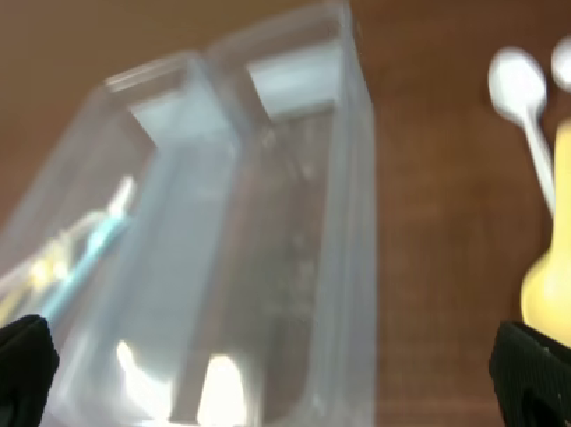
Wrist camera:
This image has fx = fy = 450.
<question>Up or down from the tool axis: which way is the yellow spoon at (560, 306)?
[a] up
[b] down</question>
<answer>b</answer>
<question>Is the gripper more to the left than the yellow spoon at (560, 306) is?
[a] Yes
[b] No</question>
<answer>a</answer>
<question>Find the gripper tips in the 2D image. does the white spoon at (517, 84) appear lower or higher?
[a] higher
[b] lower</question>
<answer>a</answer>
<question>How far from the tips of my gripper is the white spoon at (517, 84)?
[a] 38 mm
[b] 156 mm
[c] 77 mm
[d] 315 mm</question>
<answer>d</answer>
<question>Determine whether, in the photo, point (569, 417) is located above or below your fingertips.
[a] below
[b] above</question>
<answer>a</answer>
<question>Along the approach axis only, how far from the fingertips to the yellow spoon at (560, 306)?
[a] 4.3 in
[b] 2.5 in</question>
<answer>a</answer>
